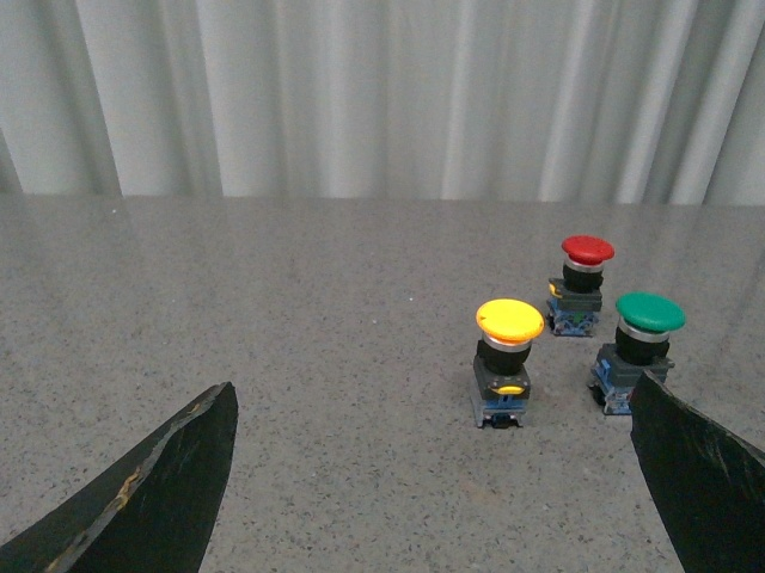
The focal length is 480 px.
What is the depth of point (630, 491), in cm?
25.8
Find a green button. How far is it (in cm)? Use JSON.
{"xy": [647, 310], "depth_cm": 28.6}
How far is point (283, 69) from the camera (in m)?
0.630
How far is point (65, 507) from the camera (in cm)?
6.4
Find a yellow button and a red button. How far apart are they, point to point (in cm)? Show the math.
Yellow button: at (510, 321), depth ≈ 27.3 cm
Red button: at (586, 250), depth ≈ 35.6 cm
Offset in the image plane ≈ 9.3 cm
Depth offset = 35.6 - 27.3 = 8.3 cm
Straight-line distance = √(offset in the image plane² + depth offset²) = √(9.3² + 8.3²) = 12.5 cm
